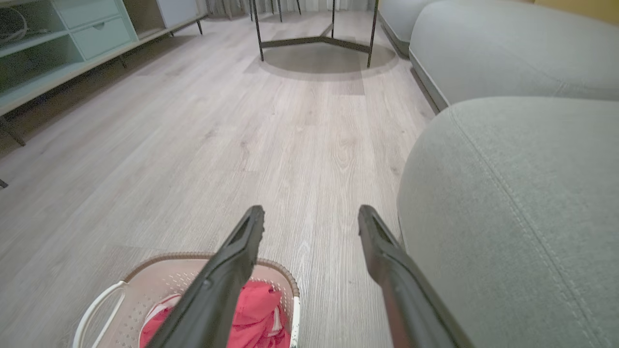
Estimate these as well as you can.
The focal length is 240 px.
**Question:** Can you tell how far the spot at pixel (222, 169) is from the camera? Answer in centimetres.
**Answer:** It's roughly 81.7 centimetres from the lens.

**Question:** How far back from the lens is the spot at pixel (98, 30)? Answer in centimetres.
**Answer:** Estimated at 132.1 centimetres.

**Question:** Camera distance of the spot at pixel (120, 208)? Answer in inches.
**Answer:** I'd say 28.0 inches.

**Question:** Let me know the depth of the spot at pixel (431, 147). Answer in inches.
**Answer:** It's roughly 15.0 inches from the lens.

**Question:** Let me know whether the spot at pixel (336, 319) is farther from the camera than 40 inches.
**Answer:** nope

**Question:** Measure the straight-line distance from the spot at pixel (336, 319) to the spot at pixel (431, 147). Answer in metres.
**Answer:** approx 0.365 metres

